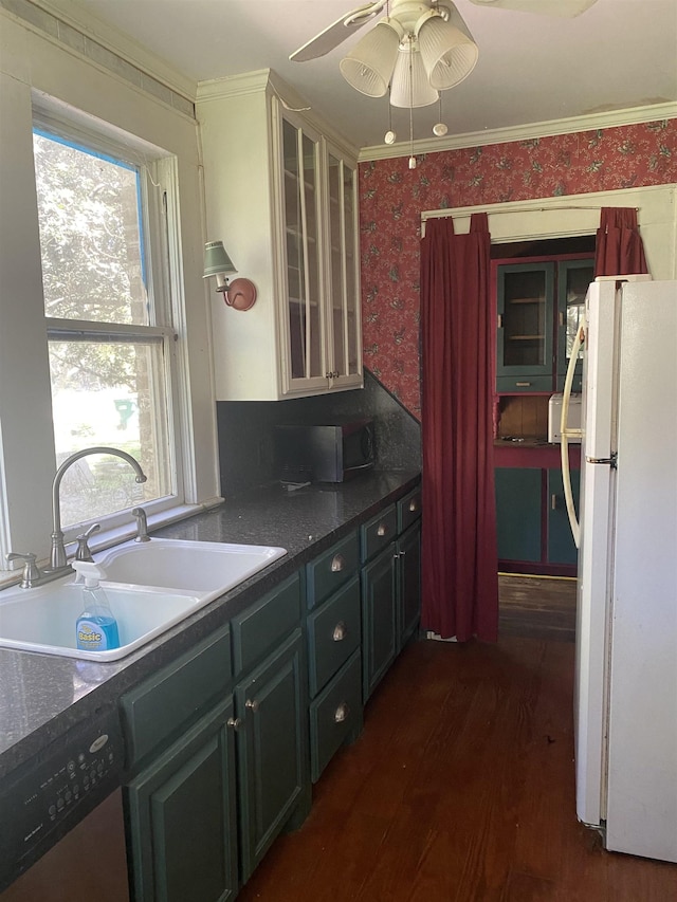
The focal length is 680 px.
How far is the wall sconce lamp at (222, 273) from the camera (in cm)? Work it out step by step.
Endpoints: (204, 245), (252, 308)
Physical size ~ 28.6 cm
Size in the image = sqrt((252 - 204)**2 + (308 - 245)**2) = 79 px
Distance from the camera = focal length * physical size / size in the image = 680 * 28.6 / 79 = 246.2 cm
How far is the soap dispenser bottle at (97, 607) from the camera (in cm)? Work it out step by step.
Endpoints: (92, 562), (95, 652)
Physical size ~ 19.9 cm
Size in the image = sqrt((95 - 92)**2 + (652 - 562)**2) = 90 px
Distance from the camera = focal length * physical size / size in the image = 680 * 19.9 / 90 = 150.4 cm
